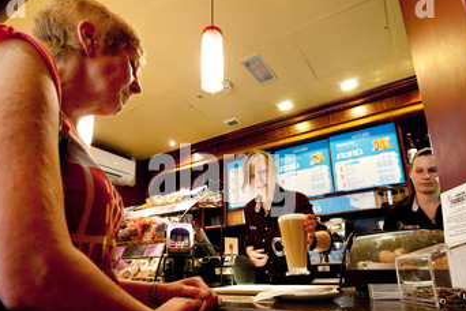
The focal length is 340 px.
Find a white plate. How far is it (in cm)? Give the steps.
Location: (297, 293)
Opposite edges: (254, 299), (338, 292)
Apparent size = sqrt((338 - 254)**2 + (299 - 292)**2) = 84 px
True size ~ 16.9 cm
Depth = focal length * true size / apparent size = 340 * 16.9 / 84 = 68.4 cm
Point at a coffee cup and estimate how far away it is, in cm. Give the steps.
Location: (292, 243)
Opposite edges: (289, 214), (294, 274)
Apparent size = sqrt((294 - 289)**2 + (274 - 214)**2) = 60 px
True size ~ 16.6 cm
Depth = focal length * true size / apparent size = 340 * 16.6 / 60 = 94.1 cm
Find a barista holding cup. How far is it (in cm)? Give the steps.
Location: (270, 216)
Opposite edges: (263, 152), (281, 283)
Apparent size = sqrt((281 - 263)**2 + (283 - 152)**2) = 132 px
True size ~ 67.4 cm
Depth = focal length * true size / apparent size = 340 * 67.4 / 132 = 173.6 cm
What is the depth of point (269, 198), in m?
1.74
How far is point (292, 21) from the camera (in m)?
1.72
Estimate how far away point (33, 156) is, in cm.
39.8
